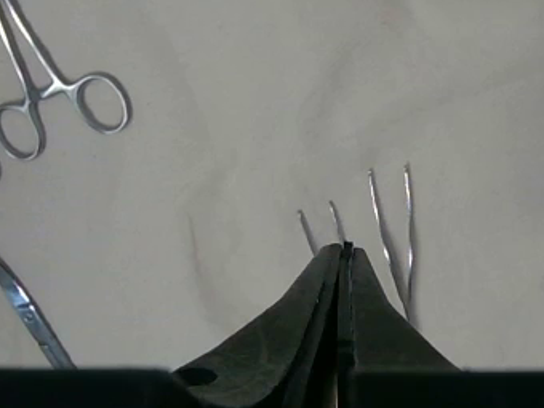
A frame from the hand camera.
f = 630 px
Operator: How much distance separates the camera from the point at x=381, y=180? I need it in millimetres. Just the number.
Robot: 292
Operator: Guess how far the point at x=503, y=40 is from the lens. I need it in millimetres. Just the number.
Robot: 256
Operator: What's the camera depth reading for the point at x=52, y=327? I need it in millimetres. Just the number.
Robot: 366
